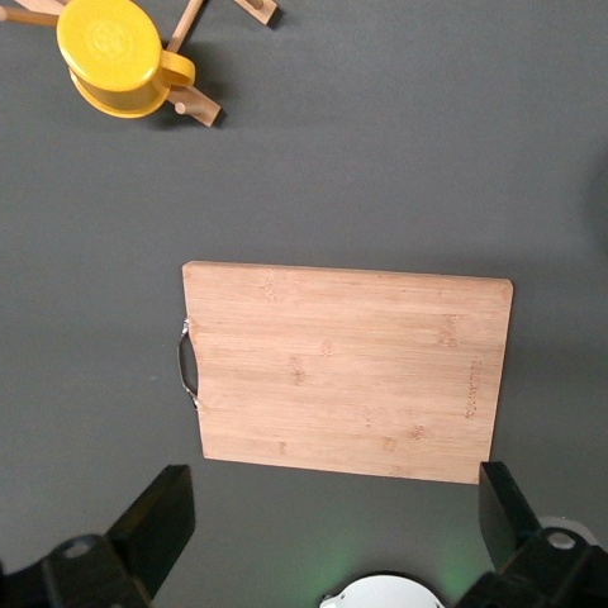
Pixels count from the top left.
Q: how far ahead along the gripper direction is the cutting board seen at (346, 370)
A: Something like 14.0 inches.
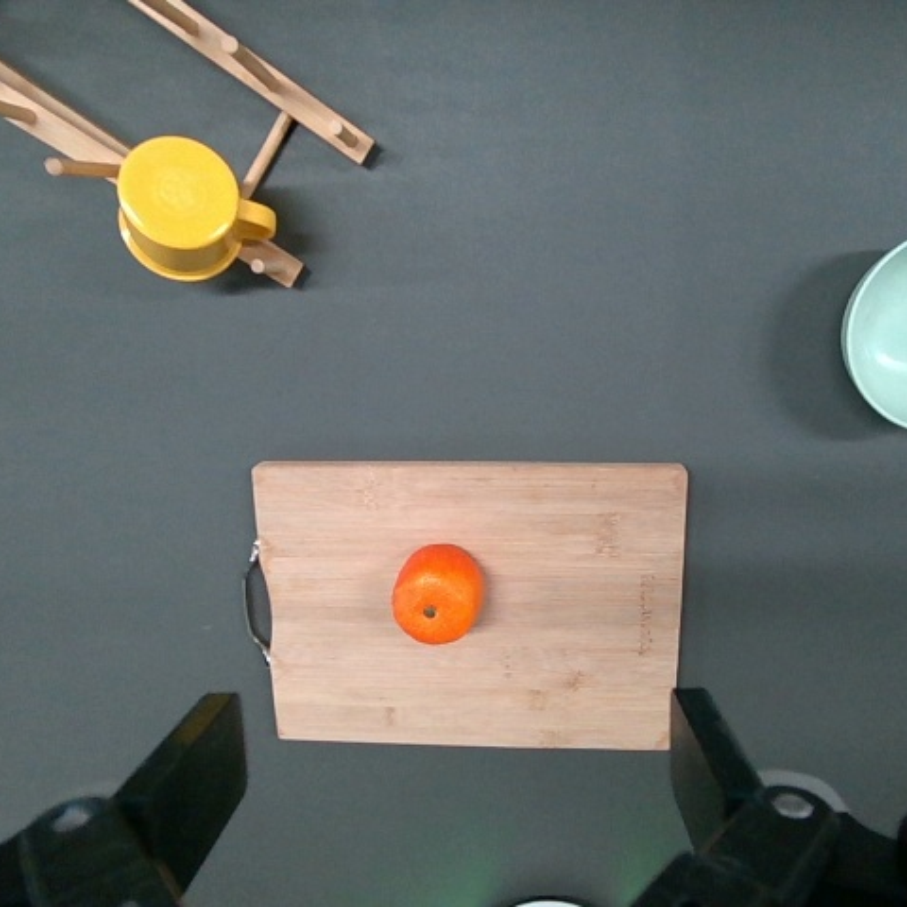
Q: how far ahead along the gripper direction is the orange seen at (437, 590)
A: Something like 13.8 inches.
